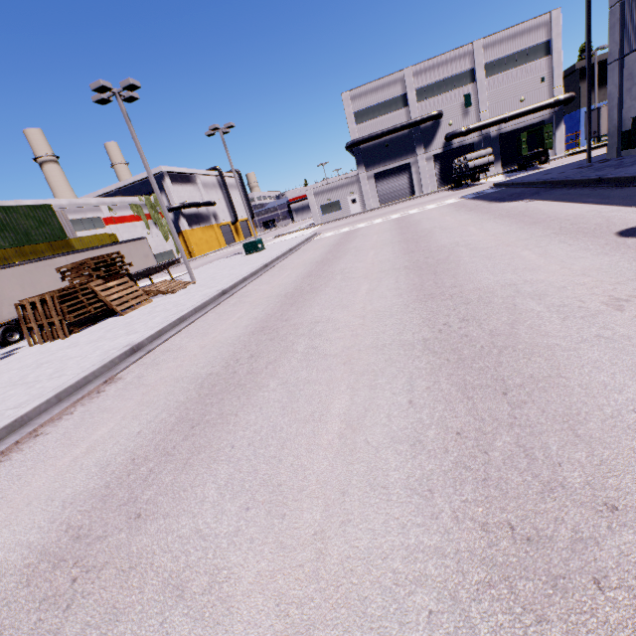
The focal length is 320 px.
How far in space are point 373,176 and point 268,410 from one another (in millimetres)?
46542

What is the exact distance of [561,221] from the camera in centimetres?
914

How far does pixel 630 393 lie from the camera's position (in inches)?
109

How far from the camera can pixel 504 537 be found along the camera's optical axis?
2.00 meters

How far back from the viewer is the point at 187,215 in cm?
5922

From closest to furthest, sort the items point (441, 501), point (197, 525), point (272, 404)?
1. point (441, 501)
2. point (197, 525)
3. point (272, 404)

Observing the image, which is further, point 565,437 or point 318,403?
point 318,403

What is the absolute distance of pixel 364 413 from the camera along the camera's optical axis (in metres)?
3.51

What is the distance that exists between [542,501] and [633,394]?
4.89 feet

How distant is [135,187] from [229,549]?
67.8 metres

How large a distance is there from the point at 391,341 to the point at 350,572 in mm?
3340

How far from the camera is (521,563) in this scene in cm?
185

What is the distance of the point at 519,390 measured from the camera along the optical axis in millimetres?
3191

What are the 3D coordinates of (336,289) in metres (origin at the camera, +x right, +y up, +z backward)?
(0.52, 0.80, -8.94)

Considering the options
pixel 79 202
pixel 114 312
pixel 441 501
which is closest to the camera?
pixel 441 501

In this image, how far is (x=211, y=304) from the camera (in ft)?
38.3

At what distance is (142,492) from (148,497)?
0.48 feet

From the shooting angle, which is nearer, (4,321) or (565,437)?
(565,437)

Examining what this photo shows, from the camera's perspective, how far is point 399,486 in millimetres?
2543

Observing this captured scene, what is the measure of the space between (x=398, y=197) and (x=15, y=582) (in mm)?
48922

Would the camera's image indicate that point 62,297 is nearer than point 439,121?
Yes

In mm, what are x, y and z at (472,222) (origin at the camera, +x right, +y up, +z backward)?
(6382, 3960, -13133)

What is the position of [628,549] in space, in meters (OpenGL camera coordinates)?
(1.73, -1.29, -1.78)
